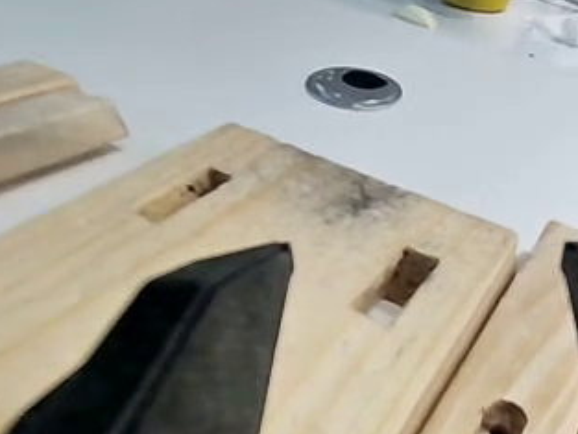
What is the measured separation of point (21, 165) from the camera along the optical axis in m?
0.239

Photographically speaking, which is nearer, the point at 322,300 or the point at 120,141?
the point at 322,300

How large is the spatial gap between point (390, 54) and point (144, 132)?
0.191 metres

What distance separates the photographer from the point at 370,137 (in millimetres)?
294

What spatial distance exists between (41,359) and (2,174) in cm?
10.8

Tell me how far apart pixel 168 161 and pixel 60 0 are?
0.268 metres

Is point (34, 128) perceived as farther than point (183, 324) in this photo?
Yes

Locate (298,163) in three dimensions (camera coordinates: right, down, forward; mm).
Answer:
(4, -21, 223)

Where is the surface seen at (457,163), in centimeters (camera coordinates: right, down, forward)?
(8.5, -2.8, 27.6)

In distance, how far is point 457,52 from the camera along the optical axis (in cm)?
41.0

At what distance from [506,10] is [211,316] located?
0.539 metres

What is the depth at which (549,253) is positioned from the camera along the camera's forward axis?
0.606 feet

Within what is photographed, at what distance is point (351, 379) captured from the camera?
0.140m

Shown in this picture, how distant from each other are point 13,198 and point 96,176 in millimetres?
30

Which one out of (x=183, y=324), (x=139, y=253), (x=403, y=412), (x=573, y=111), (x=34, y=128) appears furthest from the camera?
(x=573, y=111)

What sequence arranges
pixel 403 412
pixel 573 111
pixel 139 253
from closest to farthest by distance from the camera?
pixel 403 412 < pixel 139 253 < pixel 573 111

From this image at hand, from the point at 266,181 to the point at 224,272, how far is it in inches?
5.16

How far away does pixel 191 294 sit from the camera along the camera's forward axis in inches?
2.99

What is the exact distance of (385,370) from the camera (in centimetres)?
14.1

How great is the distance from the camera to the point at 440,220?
19.3 centimetres

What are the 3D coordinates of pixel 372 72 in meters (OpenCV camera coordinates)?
(0.053, -0.092, 0.358)

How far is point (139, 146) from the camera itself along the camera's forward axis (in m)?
0.276

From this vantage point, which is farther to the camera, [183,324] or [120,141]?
[120,141]
